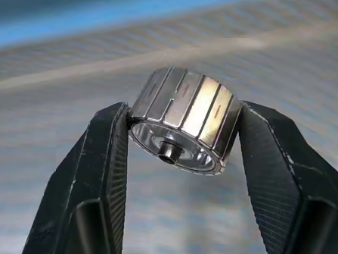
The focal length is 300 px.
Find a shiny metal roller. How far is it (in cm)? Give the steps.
Position in the image: (186, 120)
Endpoints: (135, 102), (235, 136)
Apparent size = sqrt((235 - 135)**2 + (136 - 102)**2) = 106 px
Actual size ~ 3.3 cm
Depth = focal length * actual size / apparent size = 300 * 3.3 / 106 = 9.3 cm
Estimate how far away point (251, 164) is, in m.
0.087
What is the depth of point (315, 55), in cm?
21.7
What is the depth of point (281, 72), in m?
0.214
